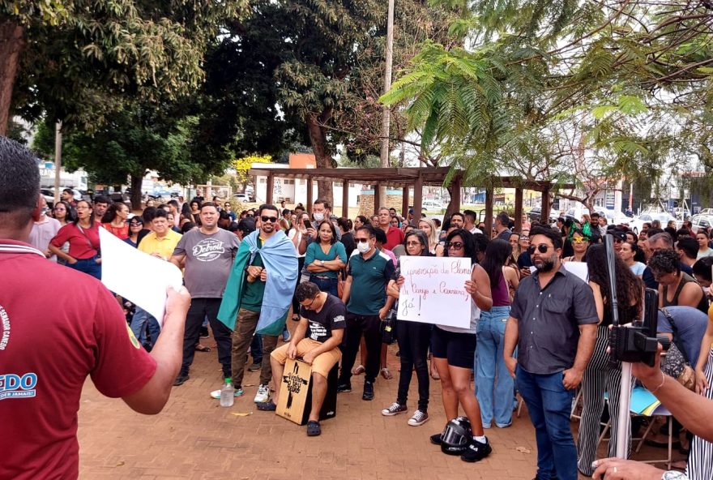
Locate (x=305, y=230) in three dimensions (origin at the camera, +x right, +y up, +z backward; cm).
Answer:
(-94, 17, -1034)

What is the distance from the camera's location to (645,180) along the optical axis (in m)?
6.20

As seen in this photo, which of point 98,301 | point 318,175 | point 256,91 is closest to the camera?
point 98,301

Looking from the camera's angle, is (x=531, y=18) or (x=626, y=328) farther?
(x=531, y=18)

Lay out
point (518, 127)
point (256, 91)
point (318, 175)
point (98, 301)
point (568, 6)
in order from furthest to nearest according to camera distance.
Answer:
point (256, 91) → point (318, 175) → point (568, 6) → point (518, 127) → point (98, 301)

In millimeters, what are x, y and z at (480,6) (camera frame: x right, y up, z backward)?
(1230, 2311, -5574)

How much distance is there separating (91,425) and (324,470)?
2.40 meters

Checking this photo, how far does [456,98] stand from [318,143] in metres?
15.2

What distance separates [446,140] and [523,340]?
73.8 inches

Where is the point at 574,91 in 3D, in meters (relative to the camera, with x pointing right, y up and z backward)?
(2.05, 1.40, -5.32)

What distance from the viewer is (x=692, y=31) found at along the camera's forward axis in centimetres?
532

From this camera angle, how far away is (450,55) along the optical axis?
16.4 feet

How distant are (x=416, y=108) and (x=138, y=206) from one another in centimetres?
2974

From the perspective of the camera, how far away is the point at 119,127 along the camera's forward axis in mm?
25328

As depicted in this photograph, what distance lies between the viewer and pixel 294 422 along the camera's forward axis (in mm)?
5586

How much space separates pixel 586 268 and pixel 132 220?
639cm

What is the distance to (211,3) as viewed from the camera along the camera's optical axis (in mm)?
13398

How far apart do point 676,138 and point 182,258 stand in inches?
218

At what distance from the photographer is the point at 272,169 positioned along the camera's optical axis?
1634 cm

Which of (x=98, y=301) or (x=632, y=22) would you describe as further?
(x=632, y=22)

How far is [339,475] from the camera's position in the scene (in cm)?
454

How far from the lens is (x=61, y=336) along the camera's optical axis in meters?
1.54

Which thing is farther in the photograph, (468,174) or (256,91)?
(256,91)
